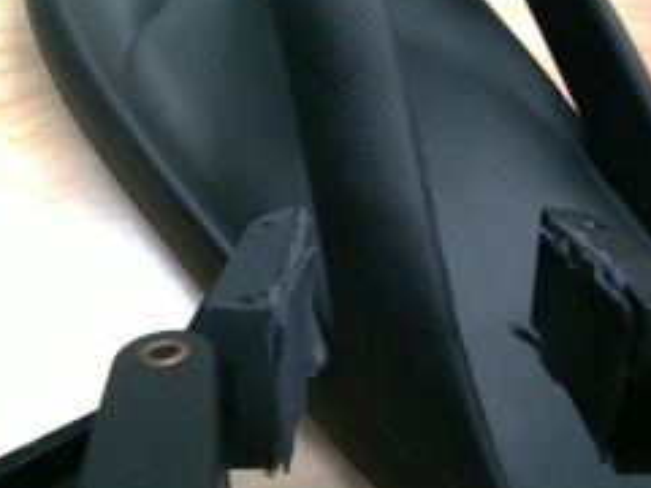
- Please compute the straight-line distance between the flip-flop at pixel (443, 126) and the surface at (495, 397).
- 80 mm
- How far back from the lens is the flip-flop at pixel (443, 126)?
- 175 mm
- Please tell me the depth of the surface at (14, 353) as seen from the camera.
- 139 mm
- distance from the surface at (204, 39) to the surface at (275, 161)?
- 42 mm
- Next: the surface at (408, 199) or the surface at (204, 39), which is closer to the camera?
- the surface at (408, 199)
